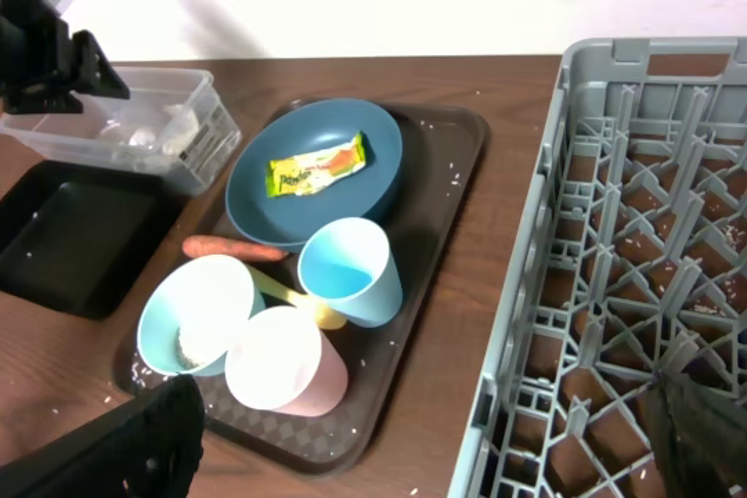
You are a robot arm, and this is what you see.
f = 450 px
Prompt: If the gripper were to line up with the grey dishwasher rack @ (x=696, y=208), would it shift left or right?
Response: right

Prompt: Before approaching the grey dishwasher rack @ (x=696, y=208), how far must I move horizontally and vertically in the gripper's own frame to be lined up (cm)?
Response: right: 19.6 cm, then down: 3.4 cm

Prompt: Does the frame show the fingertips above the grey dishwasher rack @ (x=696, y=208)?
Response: no

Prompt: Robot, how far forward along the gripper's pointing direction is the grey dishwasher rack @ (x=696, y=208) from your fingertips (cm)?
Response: 22.5 cm

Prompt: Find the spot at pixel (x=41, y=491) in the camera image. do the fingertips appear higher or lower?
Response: higher

